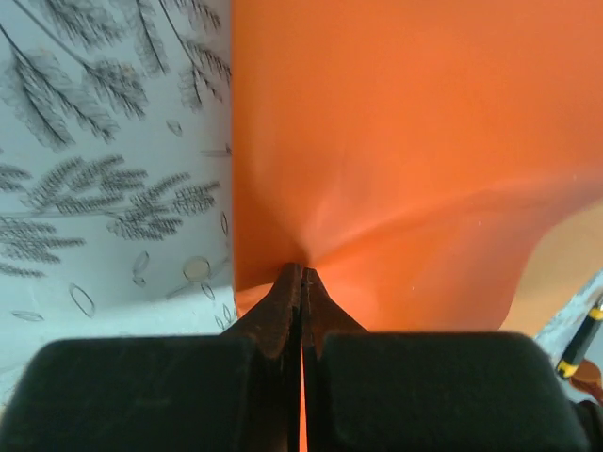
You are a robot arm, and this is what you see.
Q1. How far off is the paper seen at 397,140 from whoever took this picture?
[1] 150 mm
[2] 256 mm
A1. 1

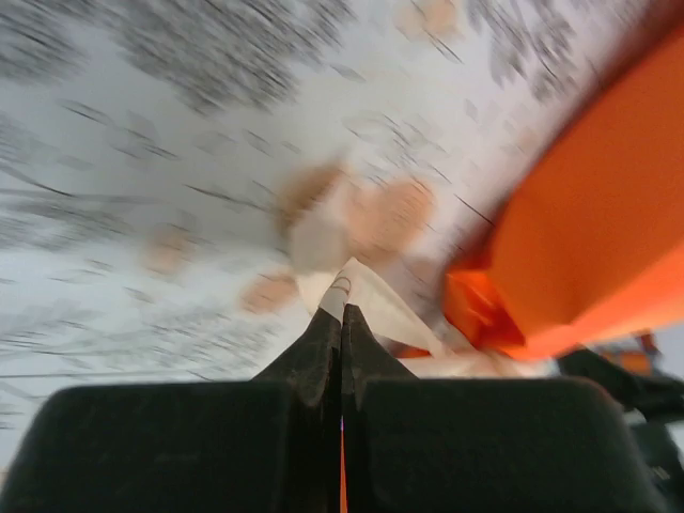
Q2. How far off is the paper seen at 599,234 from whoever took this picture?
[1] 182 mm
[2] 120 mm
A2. 1

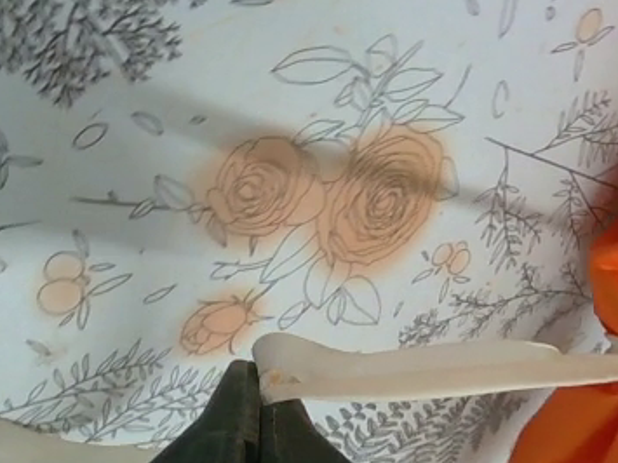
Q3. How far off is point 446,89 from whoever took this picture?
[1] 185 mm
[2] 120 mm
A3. 1

